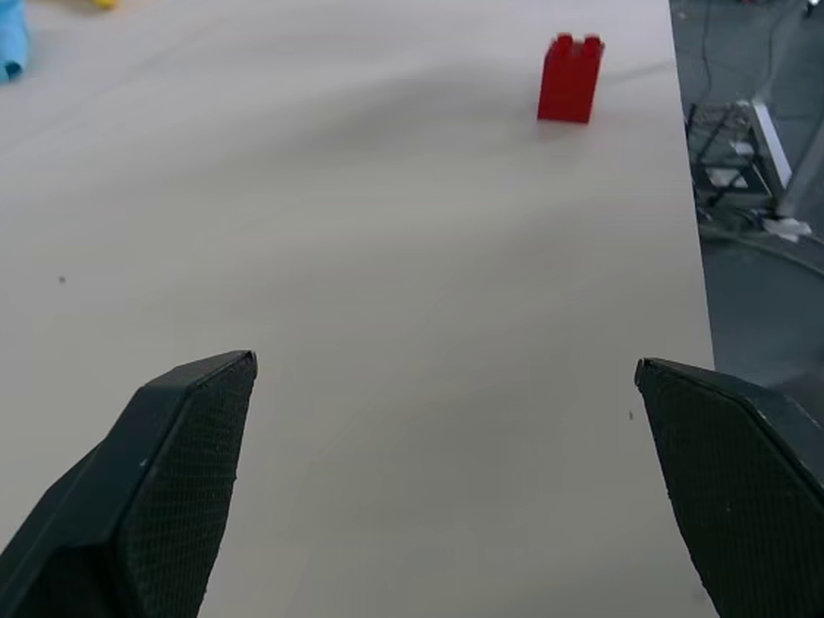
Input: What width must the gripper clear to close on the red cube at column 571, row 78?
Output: 3.1cm.
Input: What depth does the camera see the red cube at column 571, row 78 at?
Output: 32.6cm.
